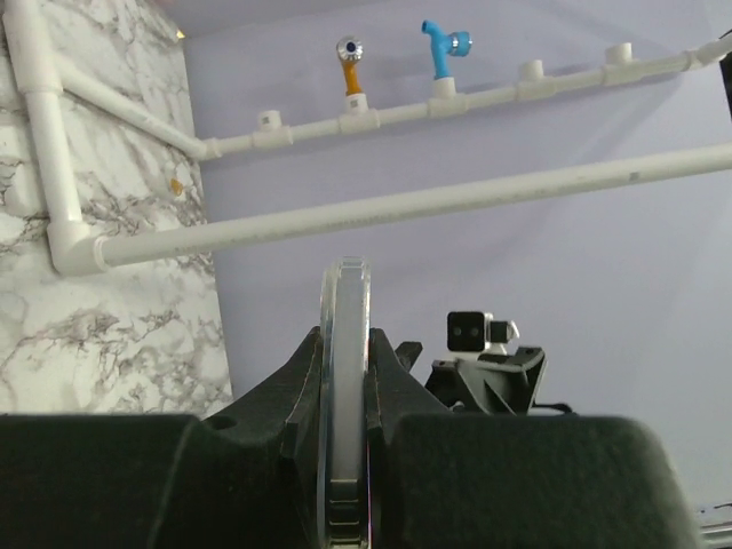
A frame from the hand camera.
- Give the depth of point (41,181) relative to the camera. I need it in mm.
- 409 millimeters
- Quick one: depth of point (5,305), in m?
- 0.349 meters
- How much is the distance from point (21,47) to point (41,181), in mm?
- 113 millimeters
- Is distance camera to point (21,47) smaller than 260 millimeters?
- no
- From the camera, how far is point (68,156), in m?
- 0.408 meters
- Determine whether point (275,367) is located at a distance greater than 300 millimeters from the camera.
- yes
